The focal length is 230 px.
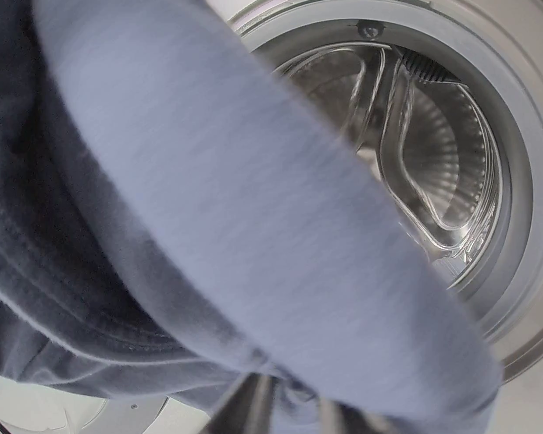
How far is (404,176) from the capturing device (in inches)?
14.39

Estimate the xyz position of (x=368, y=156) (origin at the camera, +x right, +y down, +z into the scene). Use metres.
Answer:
(0.174, -0.113, 0.387)

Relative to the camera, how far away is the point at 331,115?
1.296ft

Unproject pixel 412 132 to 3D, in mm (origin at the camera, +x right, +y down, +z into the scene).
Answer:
(242, -153, 344)

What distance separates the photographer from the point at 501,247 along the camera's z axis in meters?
0.13

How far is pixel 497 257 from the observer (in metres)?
0.14

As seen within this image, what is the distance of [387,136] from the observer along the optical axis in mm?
357

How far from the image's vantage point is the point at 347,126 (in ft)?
1.27

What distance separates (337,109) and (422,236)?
292 millimetres

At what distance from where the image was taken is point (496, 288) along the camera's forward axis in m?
0.12

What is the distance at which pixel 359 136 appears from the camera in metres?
0.38

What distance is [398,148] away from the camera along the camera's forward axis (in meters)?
0.35

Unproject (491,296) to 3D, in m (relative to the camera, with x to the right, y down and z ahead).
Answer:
(0.176, 0.061, 0.127)
